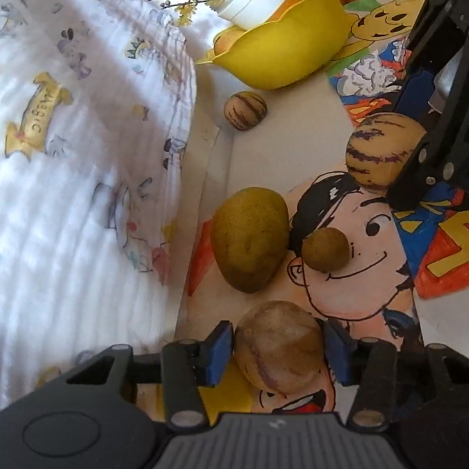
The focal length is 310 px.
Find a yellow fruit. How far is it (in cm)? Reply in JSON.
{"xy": [251, 225], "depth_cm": 19.0}
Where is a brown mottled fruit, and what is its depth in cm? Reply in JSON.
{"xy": [279, 345], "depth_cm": 13.9}
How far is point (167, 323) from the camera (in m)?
0.169
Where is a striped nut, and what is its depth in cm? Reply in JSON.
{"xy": [244, 108], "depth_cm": 33.7}
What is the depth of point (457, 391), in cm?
6.2
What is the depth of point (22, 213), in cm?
9.0
